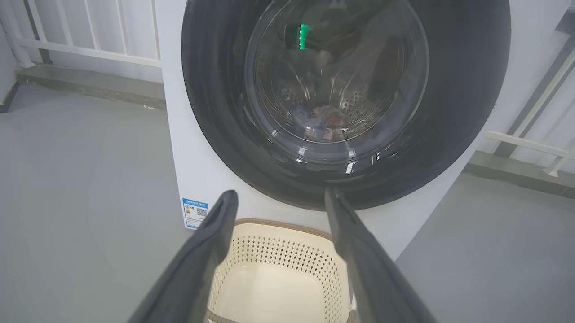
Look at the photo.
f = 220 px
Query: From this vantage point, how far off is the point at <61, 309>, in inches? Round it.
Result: It's about 15 inches away.
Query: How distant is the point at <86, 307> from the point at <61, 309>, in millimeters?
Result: 44 millimeters
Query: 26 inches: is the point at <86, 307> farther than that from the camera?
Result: No
